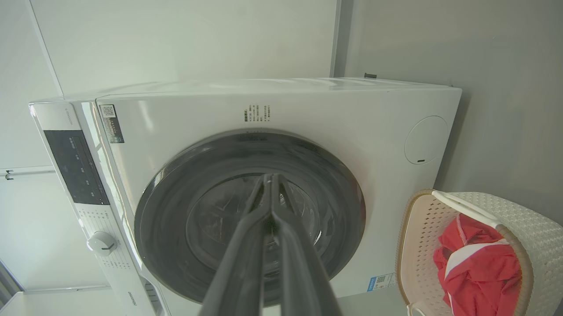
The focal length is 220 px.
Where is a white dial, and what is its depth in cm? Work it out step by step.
Location: (102, 244)
Opposite edges: (92, 234), (110, 252)
Size in pixels = sqrt((110 - 92)^2 + (252 - 234)^2) = 25 px
Real size: about 5.7 cm
Depth = focal length * real size / size in pixels = 220 * 5.7 / 25 = 50.2 cm
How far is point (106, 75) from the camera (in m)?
0.867
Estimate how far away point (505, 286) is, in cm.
33.2
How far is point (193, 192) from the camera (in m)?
0.433
